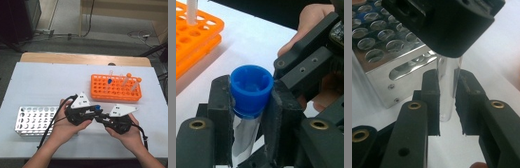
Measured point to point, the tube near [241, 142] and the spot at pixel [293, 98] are 0.038 metres apart.
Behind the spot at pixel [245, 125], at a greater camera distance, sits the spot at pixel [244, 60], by 0.256 metres.
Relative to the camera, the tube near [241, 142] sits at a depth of 0.107 metres.
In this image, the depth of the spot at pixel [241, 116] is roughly 0.096 metres.
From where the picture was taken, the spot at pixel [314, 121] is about 0.078 metres away.
